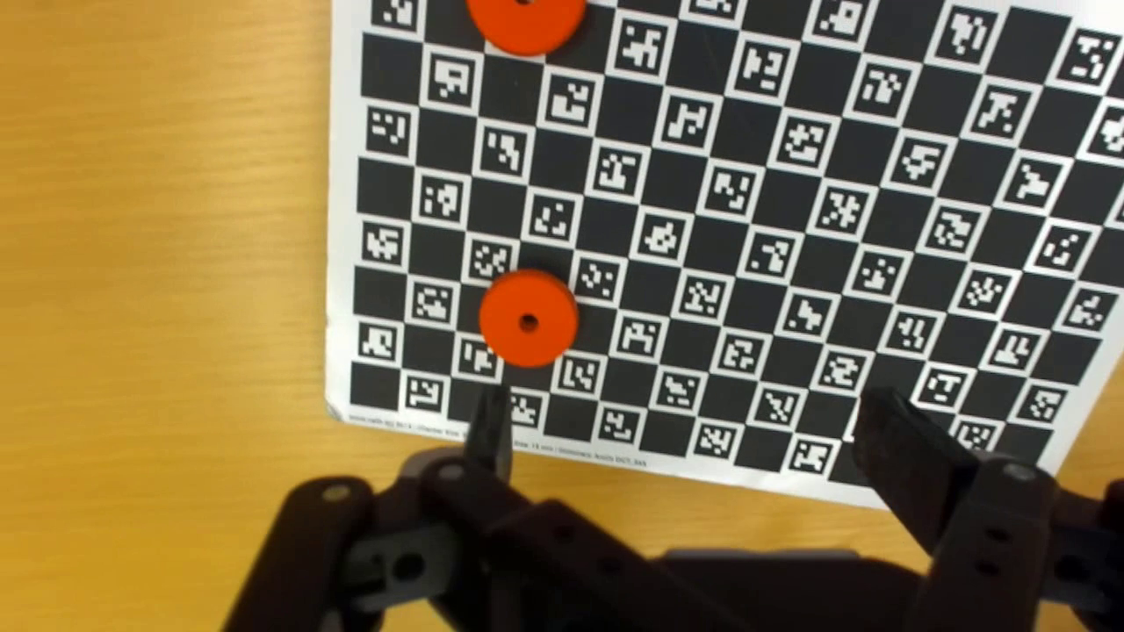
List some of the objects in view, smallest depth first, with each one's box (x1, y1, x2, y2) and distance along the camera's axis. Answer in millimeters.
1. black and white checkerboard: [327, 0, 1124, 504]; 228 mm
2. orange round disc: [479, 269, 579, 368]; 243 mm

